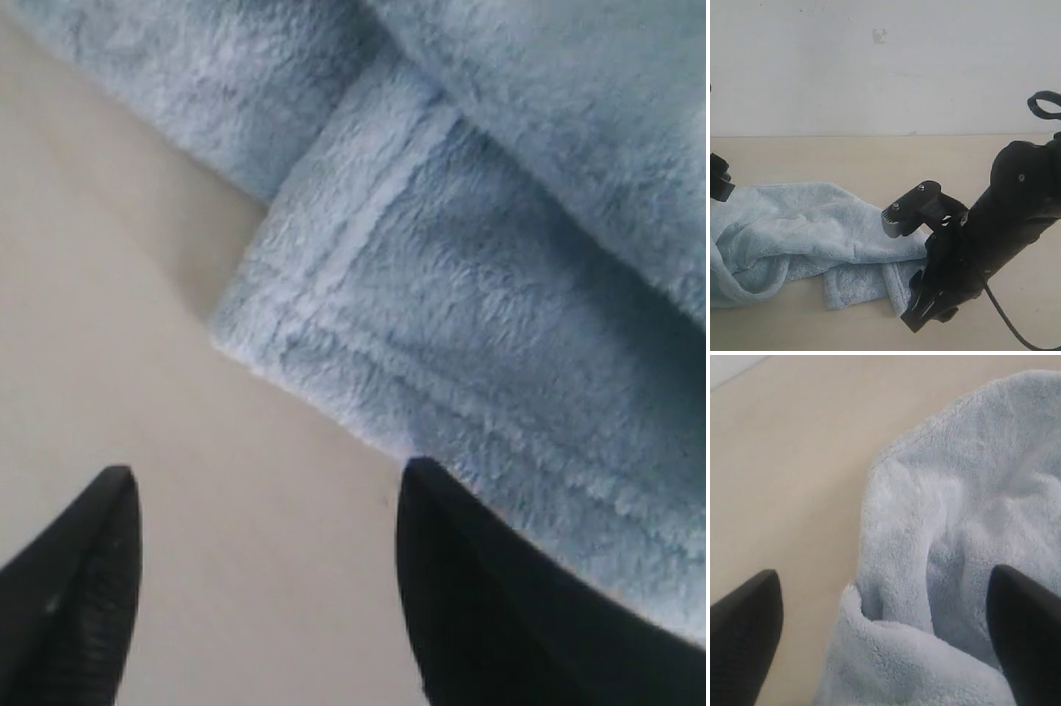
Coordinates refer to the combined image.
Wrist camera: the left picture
How far must the end effector move forward until its tips are level with the towel located at (504,292), in millimetres? Roughly is fine. Write numbers in words.
Answer:
Forty millimetres
How far across, left or right, is the towel located at (504,292) from the jaws, in millimetres? Roughly is fine. Write numbers in words.
Answer:
Right fifty millimetres
Which way, up or down in the wrist camera picture, should the jaws move so they point straight at the towel located at (504,292)?
Answer:
Up
